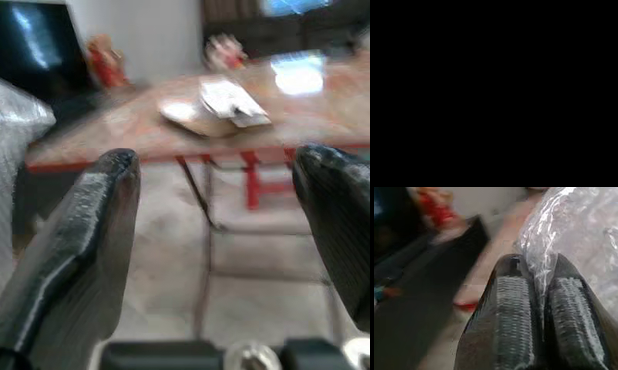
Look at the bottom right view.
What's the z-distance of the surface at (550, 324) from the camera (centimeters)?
about 6.8 centimetres
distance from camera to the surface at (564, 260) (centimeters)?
about 8.3 centimetres
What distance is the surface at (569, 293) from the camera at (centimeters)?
about 7.0 centimetres
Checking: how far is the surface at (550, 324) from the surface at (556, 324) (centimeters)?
about 0.3 centimetres
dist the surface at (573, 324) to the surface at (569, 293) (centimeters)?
about 0.8 centimetres
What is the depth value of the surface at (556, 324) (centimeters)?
about 6.5 centimetres
